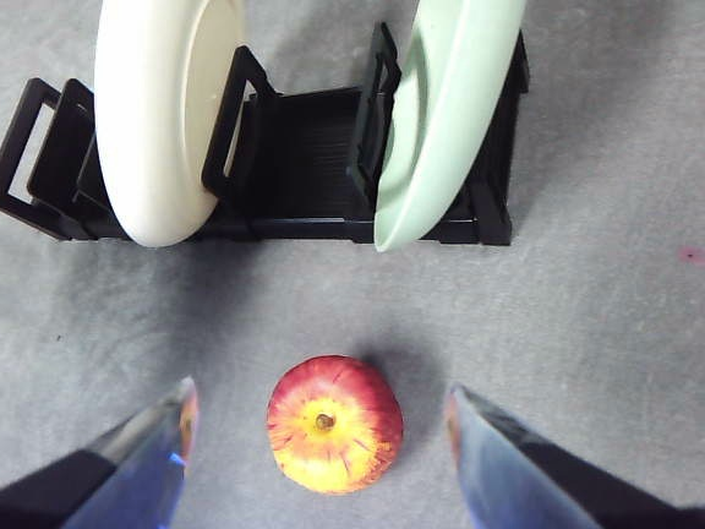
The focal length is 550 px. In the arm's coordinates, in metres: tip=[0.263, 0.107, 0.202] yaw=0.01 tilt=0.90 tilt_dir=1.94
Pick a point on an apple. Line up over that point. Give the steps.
Apple: pixel (333, 424)
Going straight down, the gripper lands at: (466, 488)
Offset right in the image: about -0.052 m
Offset up in the image: about 0.026 m
Image right, in the arm's axes = (cos(yaw), sin(yaw)) = (cos(0.01), sin(0.01)) = (1.000, 0.010)
Image up, in the arm's axes = (-sin(yaw), cos(yaw)) = (-0.010, 1.000)
Move = offset right * image right + offset up * image up = -0.052 * (1.000, 0.010) + 0.026 * (-0.010, 1.000) = (-0.052, 0.025) m
Target = tip + move = (0.263, 0.107) + (-0.052, 0.025) = (0.211, 0.132) m
Length of the move = sqrt((-0.052)^2 + 0.025^2) = 0.058 m
Lined up already (within 0.02 m)? 0.058 >= 0.02, so no
